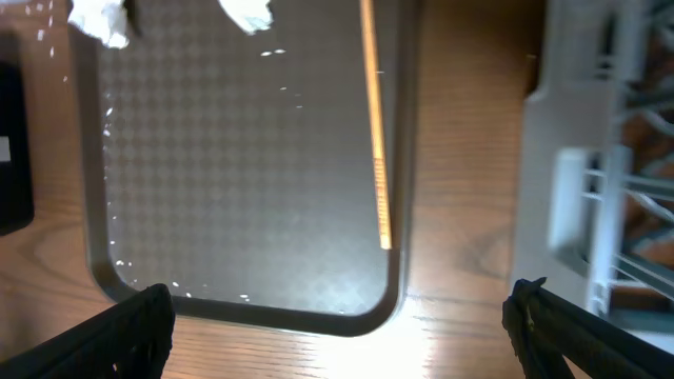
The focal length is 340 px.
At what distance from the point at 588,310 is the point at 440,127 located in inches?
5.89

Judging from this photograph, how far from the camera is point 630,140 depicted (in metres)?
0.23

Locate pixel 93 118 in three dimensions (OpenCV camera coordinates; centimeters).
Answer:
(-22.7, -6.6, 31.9)

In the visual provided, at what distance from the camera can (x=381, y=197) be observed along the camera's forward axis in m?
0.27

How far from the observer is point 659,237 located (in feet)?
0.73

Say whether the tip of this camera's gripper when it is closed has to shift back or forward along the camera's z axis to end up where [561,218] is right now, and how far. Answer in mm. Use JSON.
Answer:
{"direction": "forward", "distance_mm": 99}

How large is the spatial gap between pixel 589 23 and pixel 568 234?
116 millimetres

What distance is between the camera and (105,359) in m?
0.07

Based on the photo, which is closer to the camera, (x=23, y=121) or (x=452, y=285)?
(x=452, y=285)

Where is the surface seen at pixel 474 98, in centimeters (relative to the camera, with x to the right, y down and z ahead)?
(10.5, -6.7, 25.4)

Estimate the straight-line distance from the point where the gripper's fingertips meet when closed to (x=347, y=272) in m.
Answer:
0.20

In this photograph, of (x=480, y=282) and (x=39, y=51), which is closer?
(x=480, y=282)

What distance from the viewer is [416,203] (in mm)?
272

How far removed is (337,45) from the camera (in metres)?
0.27

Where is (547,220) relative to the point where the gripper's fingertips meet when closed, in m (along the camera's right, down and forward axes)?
(0.128, -0.015, 0.109)

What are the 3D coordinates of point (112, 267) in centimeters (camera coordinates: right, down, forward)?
(-22.0, 7.9, 33.7)

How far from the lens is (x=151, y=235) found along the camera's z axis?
32.3 cm

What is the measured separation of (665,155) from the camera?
22.1 cm

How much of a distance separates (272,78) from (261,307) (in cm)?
20.1

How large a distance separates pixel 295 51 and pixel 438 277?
21.6 centimetres

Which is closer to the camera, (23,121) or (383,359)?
(383,359)

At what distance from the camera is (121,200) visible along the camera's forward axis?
32.5 centimetres

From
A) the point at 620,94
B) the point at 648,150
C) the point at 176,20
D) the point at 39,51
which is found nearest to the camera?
the point at 620,94

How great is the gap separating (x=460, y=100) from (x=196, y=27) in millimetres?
226

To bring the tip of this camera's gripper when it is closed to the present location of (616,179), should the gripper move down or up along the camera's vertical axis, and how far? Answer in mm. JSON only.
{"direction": "up", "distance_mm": 39}

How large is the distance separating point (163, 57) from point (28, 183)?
7.78 inches

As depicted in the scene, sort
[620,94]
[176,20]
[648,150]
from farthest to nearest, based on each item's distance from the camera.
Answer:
1. [176,20]
2. [648,150]
3. [620,94]
